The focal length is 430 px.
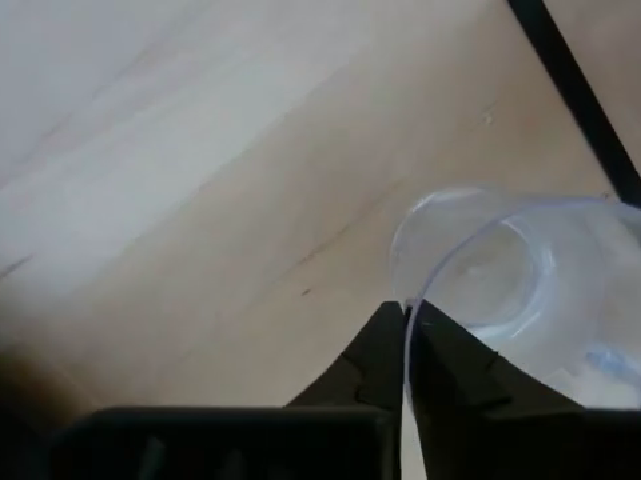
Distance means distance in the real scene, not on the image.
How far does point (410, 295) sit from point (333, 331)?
36 mm

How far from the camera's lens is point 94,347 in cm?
17.9

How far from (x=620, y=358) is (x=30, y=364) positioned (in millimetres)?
250

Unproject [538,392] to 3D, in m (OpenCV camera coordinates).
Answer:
(0.031, 0.022, 0.058)

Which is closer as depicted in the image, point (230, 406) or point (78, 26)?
point (78, 26)

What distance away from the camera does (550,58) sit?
162 mm

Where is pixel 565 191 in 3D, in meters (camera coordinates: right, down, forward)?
(0.102, -0.020, 0.172)

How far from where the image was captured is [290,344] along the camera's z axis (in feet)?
0.594

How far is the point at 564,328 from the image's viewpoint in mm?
178

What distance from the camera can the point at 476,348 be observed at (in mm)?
74

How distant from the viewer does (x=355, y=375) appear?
67 mm

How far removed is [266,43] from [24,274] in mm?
126

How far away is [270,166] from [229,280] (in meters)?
0.048

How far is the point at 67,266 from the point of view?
0.172 m

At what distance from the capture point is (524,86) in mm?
164

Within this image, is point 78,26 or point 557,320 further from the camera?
point 557,320
